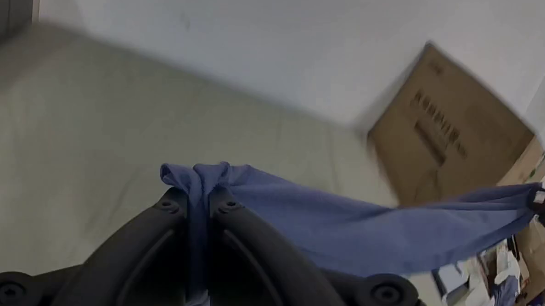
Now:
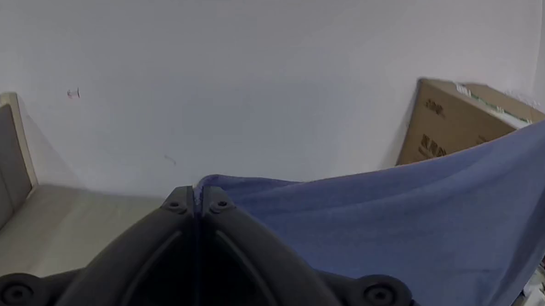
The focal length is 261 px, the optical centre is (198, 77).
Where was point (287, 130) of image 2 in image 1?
[301, 27]
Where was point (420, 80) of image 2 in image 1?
[429, 43]
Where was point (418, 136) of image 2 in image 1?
[415, 89]
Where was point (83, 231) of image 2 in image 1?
[75, 64]
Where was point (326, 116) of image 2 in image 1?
[339, 30]
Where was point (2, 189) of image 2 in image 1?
[5, 8]
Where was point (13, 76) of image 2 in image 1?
out of view
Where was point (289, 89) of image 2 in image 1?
out of view
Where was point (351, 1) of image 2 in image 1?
out of view
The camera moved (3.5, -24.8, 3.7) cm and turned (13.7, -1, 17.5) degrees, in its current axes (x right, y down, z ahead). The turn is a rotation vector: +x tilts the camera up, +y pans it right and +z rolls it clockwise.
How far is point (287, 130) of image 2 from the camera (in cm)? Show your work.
Same point in image 1: (301, 27)
Lens distortion: too large to triangulate
Estimated depth ≈ 83.8 cm
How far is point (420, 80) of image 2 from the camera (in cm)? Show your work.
Same point in image 1: (429, 43)
Lens distortion: too large to triangulate
Estimated depth ≈ 77.2 cm
